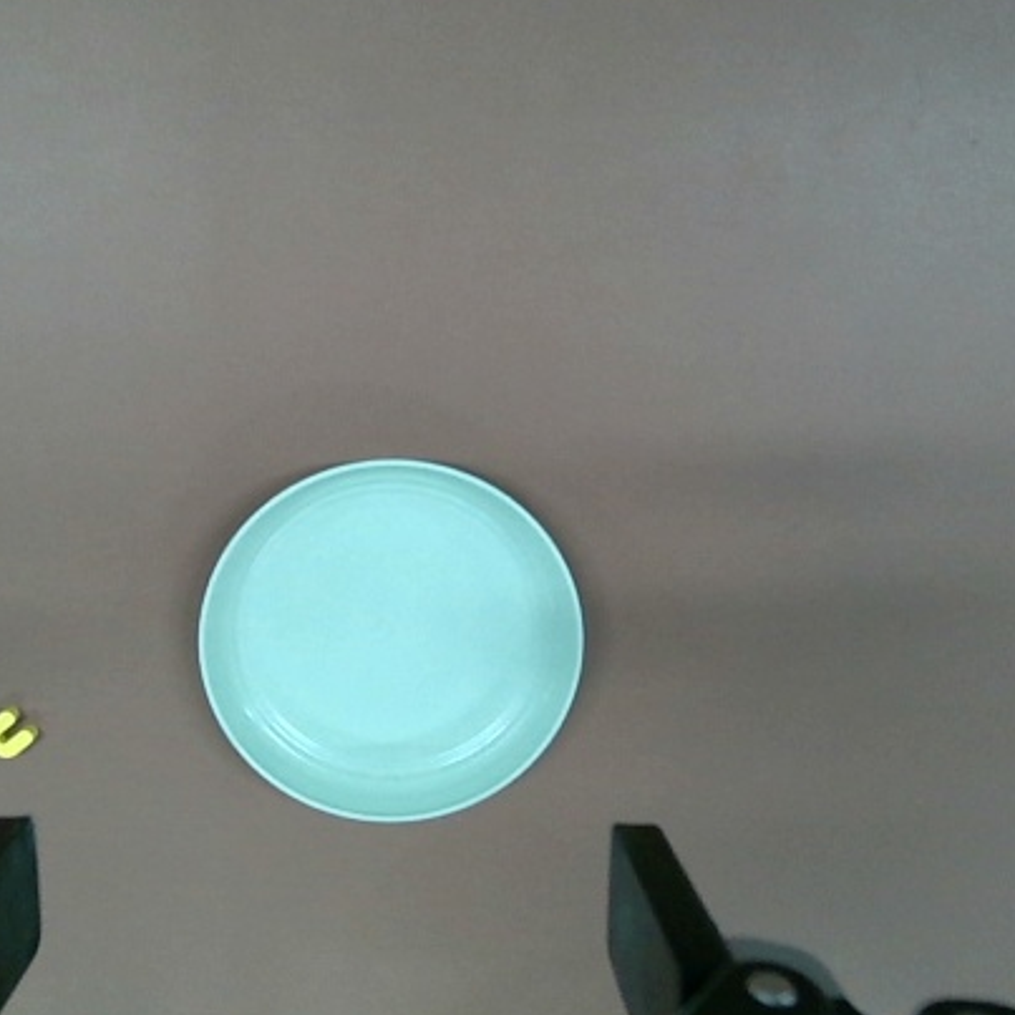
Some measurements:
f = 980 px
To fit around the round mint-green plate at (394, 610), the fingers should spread 19.8 centimetres.
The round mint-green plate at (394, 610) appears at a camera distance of 52.0 centimetres.
